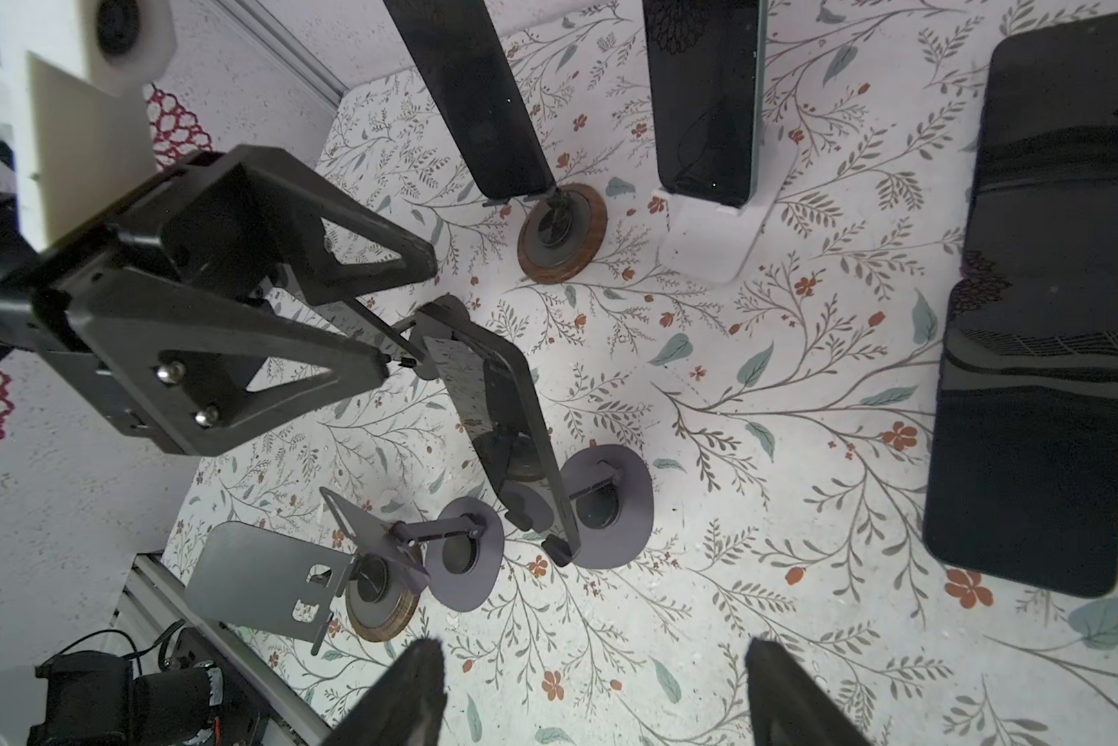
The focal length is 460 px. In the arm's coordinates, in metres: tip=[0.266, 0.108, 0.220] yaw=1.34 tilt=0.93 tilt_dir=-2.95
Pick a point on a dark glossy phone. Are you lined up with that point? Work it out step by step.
Dark glossy phone: pixel (1059, 196)
Spot straight below the gripper: (766, 610)
Gap right in the picture ≈ 0.178 m
Gap up in the picture ≈ 0.196 m
Picture right, in the arm's axes = (cos(yaw), sin(yaw)) = (cos(1.34), sin(1.34)) = (0.229, 0.973)
Picture up, in the arm's axes = (-sin(yaw), cos(yaw)) = (-0.973, 0.229)
Move = gap right * picture right + gap up * picture up = 0.178 * (0.229, 0.973) + 0.196 * (-0.973, 0.229) = (-0.150, 0.218) m
Goal = tip + move = (0.266, 0.108) + (-0.150, 0.218) = (0.116, 0.326) m
Distance to move = sqrt((-0.150)^2 + 0.218^2) = 0.265 m
Lined up (within 0.02 m)? 0.265 >= 0.02, so no
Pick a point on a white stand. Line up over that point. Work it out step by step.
White stand: pixel (713, 230)
Spot straight below the gripper: (766, 610)
Gap right in the picture ≈ -0.004 m
Gap up in the picture ≈ 0.243 m
Picture right, in the arm's axes = (cos(yaw), sin(yaw)) = (cos(1.34), sin(1.34)) = (0.229, 0.973)
Picture up, in the arm's axes = (-sin(yaw), cos(yaw)) = (-0.973, 0.229)
Move = gap right * picture right + gap up * picture up = -0.004 * (0.229, 0.973) + 0.243 * (-0.973, 0.229) = (-0.237, 0.052) m
Goal = tip + move = (0.266, 0.108) + (-0.237, 0.052) = (0.029, 0.160) m
Distance to move = sqrt((-0.237)^2 + 0.052^2) = 0.243 m
Already lined up (within 0.02 m)? 0.243 >= 0.02, so no
